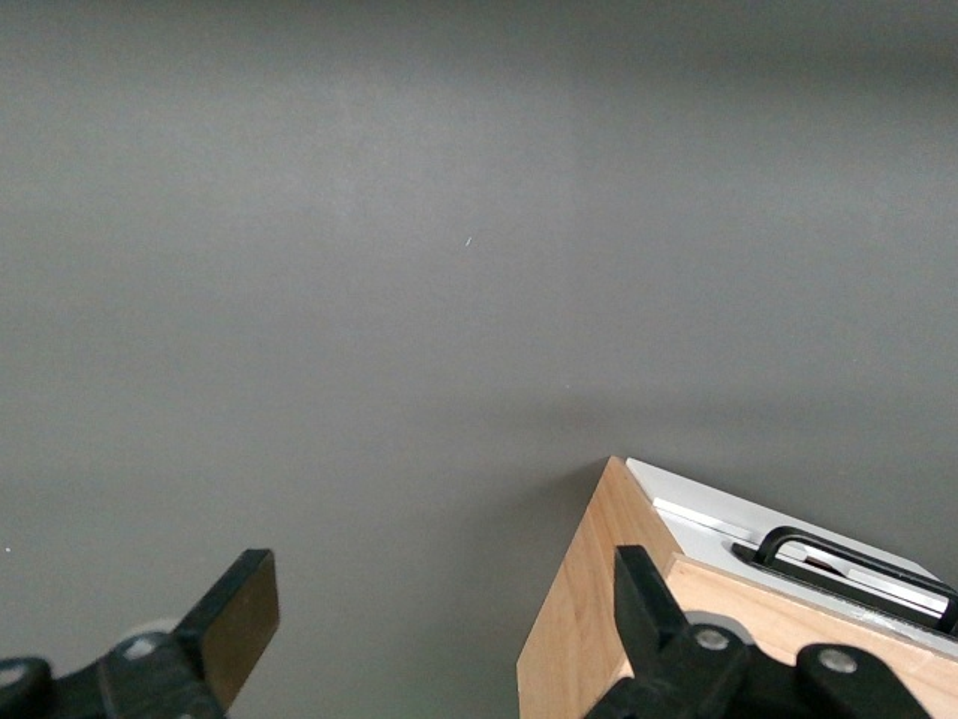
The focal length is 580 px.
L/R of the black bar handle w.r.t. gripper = right
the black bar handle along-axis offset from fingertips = 26.0 centimetres
